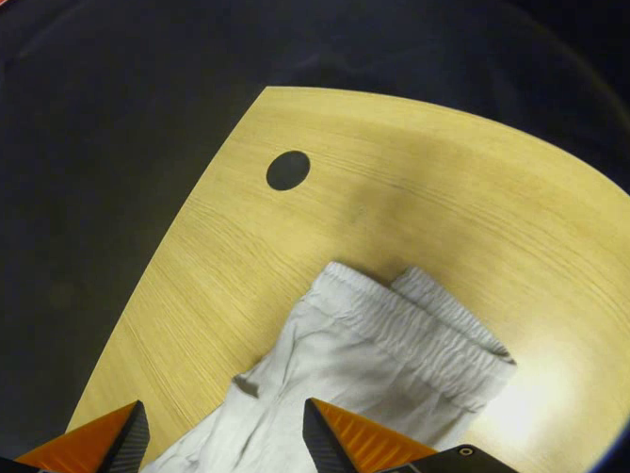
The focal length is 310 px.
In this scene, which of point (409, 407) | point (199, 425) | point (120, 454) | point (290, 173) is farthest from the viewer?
point (290, 173)

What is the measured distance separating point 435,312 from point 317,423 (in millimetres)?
135

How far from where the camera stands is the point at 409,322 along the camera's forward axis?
207mm

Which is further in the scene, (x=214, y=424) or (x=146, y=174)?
(x=146, y=174)

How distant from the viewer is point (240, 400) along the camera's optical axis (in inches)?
8.75

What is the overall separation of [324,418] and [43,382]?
466mm

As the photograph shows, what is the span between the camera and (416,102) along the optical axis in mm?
295

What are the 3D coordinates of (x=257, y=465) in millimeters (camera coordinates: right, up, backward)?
(-30, -217, -183)

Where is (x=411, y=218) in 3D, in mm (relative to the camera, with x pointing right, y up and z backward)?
(83, 19, -249)

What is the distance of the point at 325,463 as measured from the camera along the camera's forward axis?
0.287 ft

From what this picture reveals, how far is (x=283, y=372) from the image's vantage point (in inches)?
8.94

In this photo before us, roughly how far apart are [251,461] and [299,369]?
0.106 m

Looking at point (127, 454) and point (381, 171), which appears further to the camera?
point (381, 171)

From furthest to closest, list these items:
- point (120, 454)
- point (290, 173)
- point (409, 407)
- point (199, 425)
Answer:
point (290, 173) → point (199, 425) → point (409, 407) → point (120, 454)

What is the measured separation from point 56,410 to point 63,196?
460 mm

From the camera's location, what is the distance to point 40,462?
0.037 m

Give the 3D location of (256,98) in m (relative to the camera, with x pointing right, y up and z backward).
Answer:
(-0.069, 0.240, -0.411)

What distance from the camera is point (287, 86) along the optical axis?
1.332 ft

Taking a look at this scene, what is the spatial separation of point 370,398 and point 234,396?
12.3 centimetres

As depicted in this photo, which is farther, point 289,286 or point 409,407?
point 289,286

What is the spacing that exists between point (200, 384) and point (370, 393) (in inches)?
7.08

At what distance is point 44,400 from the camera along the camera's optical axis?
274 millimetres

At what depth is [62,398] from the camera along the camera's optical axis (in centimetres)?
30.3
